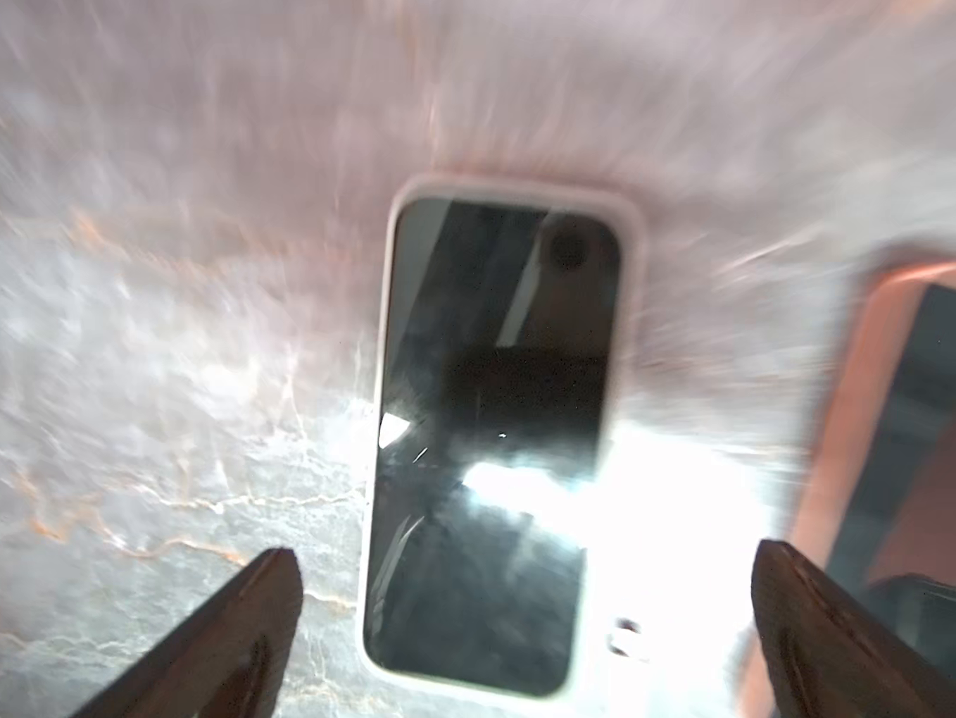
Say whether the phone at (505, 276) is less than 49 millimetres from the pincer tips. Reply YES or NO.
NO
